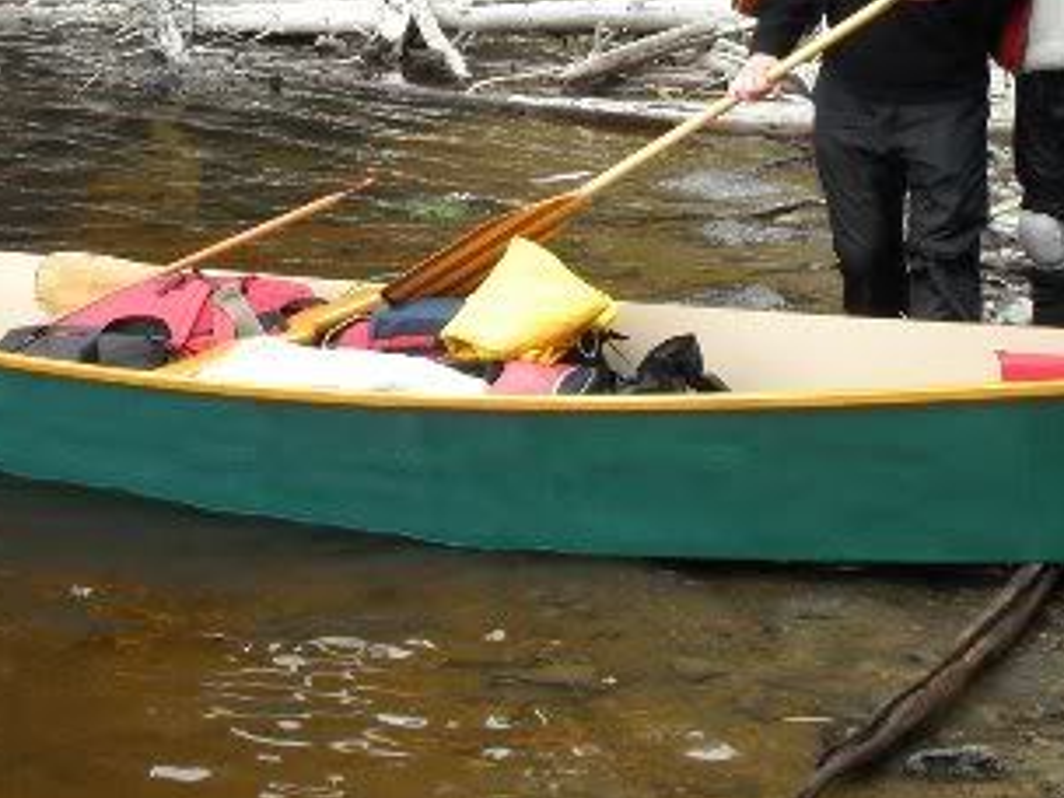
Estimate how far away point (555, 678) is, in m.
4.434
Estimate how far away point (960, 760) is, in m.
3.908
